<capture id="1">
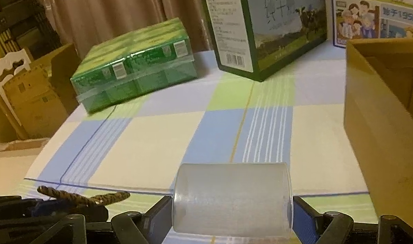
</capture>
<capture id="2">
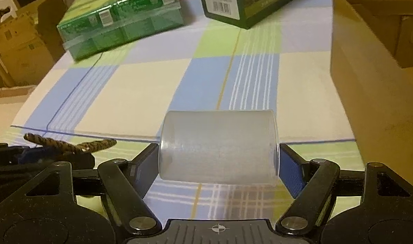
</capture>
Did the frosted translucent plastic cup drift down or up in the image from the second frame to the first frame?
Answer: down
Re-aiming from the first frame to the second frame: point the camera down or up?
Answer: down
